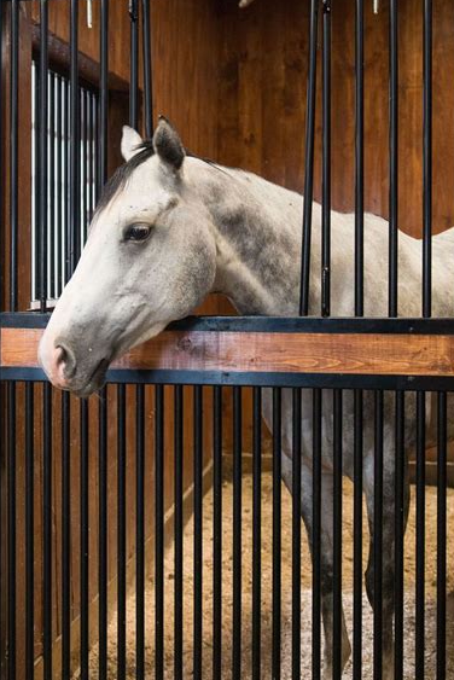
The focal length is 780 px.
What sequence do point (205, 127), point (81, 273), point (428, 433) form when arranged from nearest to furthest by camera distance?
1. point (81, 273)
2. point (428, 433)
3. point (205, 127)

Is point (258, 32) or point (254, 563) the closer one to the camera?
point (254, 563)

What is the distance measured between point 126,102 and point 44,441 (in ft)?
5.52

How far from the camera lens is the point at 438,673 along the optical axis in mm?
1658

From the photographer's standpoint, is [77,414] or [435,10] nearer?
[77,414]

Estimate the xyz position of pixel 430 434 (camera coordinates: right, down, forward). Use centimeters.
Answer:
(62, 29, 239)

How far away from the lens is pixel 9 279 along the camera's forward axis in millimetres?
1905

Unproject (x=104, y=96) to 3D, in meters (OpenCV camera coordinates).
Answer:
(-0.27, -0.54, 1.74)

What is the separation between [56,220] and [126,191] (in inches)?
40.5

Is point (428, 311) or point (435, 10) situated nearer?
point (428, 311)

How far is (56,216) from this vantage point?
257cm

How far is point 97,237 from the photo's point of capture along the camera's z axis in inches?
62.8

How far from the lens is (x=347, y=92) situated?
15.2ft

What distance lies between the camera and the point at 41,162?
182 centimetres

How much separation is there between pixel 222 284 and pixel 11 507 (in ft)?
2.41

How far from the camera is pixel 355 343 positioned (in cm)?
168

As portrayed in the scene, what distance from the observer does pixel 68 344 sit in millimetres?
1526

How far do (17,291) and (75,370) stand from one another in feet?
1.42

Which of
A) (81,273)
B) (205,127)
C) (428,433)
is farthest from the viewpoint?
(205,127)

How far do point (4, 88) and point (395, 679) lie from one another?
162 centimetres

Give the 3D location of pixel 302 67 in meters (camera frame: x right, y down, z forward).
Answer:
(0.46, -1.65, 4.72)

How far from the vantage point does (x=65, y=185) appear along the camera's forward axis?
8.65ft

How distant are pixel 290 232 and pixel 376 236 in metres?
0.38
